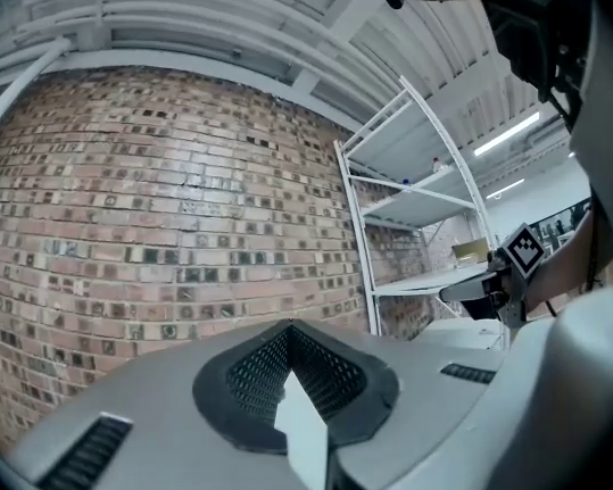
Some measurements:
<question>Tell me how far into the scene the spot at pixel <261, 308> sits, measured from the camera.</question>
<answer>61.0 cm</answer>
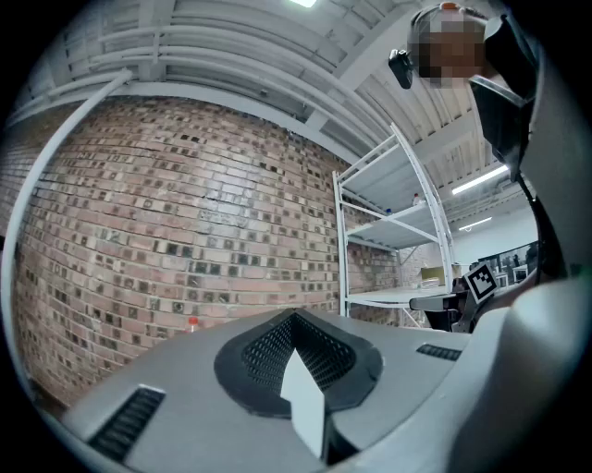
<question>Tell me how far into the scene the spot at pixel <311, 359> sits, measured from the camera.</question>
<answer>7.5 cm</answer>
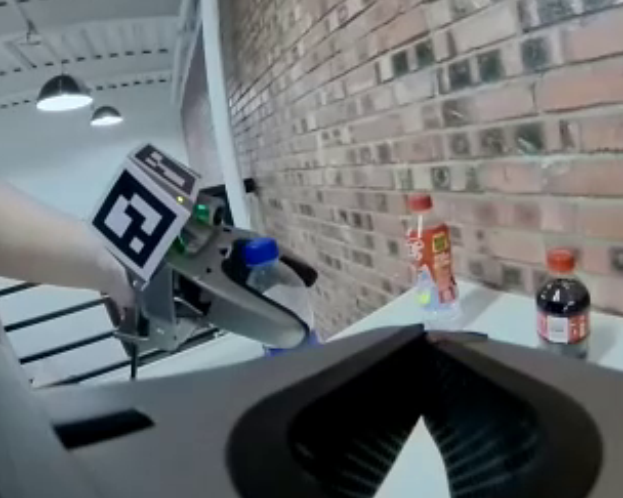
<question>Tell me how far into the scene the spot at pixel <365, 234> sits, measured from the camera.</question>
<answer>87.9 cm</answer>
